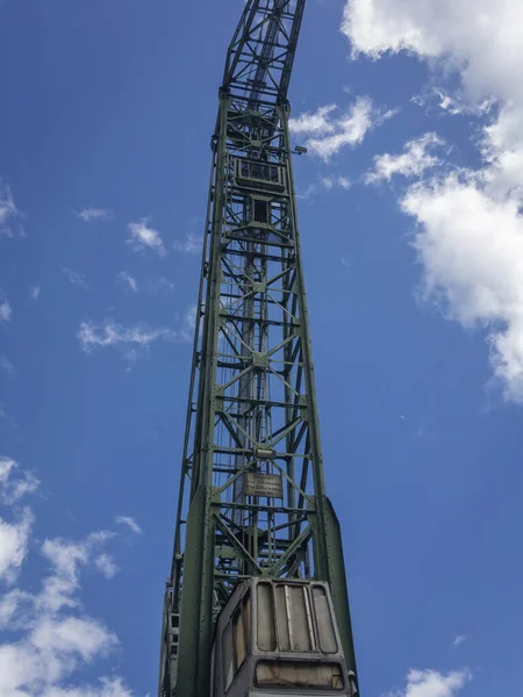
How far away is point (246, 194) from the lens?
71.0 ft

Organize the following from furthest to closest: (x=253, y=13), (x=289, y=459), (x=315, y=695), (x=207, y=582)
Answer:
1. (x=253, y=13)
2. (x=289, y=459)
3. (x=207, y=582)
4. (x=315, y=695)

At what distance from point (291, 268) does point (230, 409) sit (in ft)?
15.8

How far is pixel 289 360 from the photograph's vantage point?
19.1 metres

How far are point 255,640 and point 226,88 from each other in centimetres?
2044

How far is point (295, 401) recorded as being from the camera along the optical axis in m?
18.4

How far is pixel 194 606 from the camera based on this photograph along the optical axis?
13398mm

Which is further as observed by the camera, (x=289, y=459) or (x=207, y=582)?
(x=289, y=459)

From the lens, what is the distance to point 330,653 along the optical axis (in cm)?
1055

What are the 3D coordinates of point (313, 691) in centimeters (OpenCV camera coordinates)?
(79, 522, 1017)

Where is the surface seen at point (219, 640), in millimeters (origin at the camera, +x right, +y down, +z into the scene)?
(-792, 5459, 12500)

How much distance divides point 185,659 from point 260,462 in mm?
4894

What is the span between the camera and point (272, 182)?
21797 mm

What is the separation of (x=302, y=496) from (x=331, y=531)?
42.1 inches

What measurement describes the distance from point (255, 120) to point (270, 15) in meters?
4.29

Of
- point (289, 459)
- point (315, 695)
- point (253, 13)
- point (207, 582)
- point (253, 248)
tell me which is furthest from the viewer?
point (253, 13)

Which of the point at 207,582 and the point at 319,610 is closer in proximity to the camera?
the point at 319,610

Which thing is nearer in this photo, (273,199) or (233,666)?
(233,666)

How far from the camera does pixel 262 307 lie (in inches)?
766

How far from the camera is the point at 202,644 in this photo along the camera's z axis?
13.0 meters

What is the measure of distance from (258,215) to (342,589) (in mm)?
12105

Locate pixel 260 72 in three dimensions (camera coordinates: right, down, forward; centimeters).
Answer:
(-2, -1056, 2559)

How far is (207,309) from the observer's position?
61.6 feet
